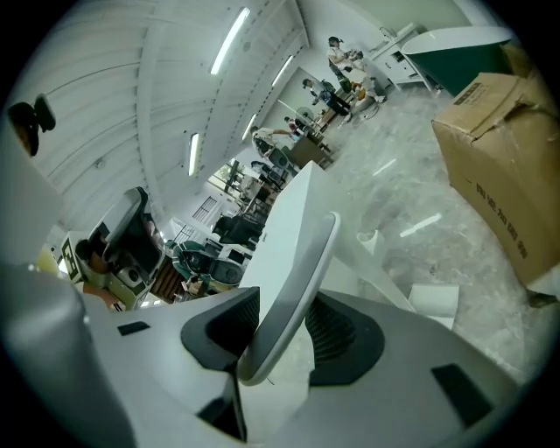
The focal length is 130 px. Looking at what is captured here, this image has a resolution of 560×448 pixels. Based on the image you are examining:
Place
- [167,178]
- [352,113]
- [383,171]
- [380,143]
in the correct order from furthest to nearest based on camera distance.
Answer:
[352,113]
[167,178]
[380,143]
[383,171]

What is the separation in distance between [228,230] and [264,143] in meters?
1.752

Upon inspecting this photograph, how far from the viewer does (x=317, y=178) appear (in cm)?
109.7

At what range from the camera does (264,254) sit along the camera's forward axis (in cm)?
99.7

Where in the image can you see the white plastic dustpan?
[302,267]

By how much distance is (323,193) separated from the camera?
1.019 metres

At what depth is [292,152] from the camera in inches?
90.13

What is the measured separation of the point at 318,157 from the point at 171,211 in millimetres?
4026

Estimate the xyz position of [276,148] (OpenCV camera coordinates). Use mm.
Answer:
(-89, -1378, 2242)

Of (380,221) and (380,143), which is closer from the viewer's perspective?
(380,221)

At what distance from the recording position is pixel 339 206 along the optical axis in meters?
1.070

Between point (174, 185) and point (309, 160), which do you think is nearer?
point (309, 160)

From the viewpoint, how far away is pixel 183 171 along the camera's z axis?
304.4 cm

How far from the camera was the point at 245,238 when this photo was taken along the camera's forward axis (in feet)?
5.970

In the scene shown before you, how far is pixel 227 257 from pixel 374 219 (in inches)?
117.18

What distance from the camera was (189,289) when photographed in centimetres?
252.8

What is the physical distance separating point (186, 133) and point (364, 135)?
3513 millimetres

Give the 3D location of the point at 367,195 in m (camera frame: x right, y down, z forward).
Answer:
(0.839, -0.268, 1.132)
